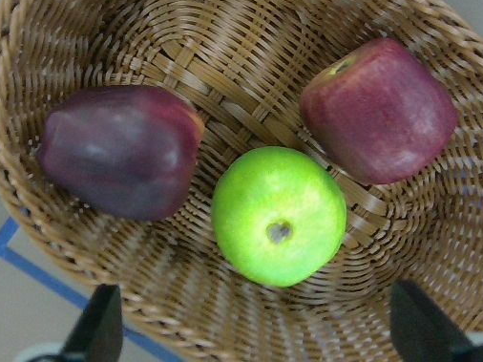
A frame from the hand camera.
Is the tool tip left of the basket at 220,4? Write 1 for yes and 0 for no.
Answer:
0
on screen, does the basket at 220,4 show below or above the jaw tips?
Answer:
above
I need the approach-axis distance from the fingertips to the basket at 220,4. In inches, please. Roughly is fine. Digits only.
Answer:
5
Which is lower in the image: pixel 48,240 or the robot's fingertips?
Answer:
the robot's fingertips
